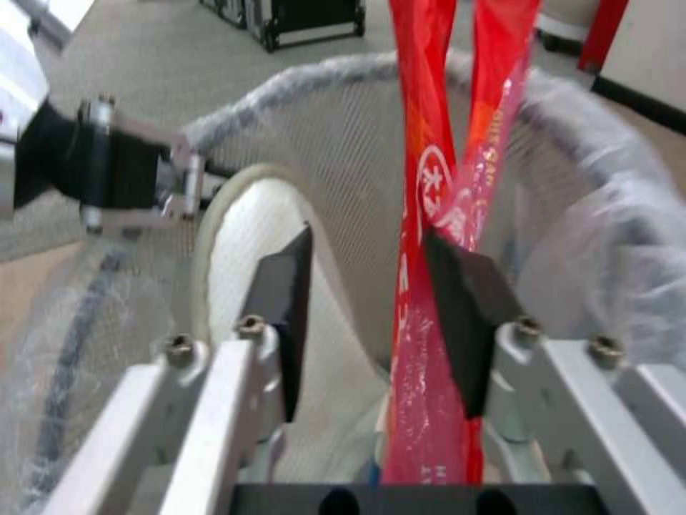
Please verify whether the lens is less than 10 cm from the surface at x=79, y=154.
A. No
B. Yes
Answer: A.
Estimate how far from the lens the surface at x=99, y=172 is.
A. 6.0 cm
B. 8.9 cm
C. 13.3 cm
Answer: C.
What's the spatial distance between the surface at x=99, y=172 and the surface at x=79, y=154?
Answer: 1.4 cm.
